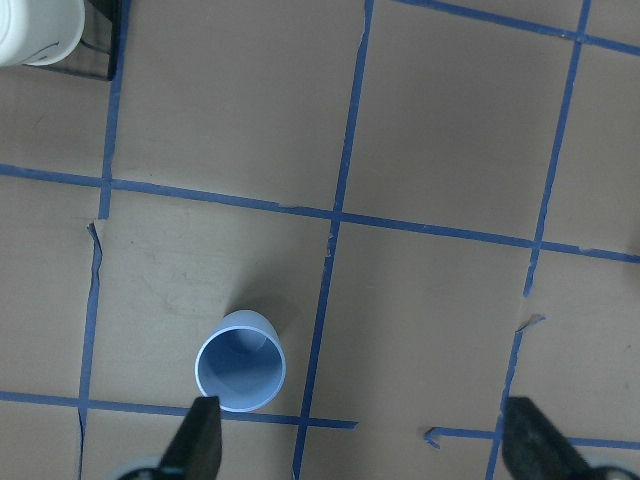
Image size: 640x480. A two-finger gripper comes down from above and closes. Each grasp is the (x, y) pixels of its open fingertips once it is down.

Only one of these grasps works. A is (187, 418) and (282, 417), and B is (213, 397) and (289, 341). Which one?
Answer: B

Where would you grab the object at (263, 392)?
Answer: [[193, 353], [289, 361]]

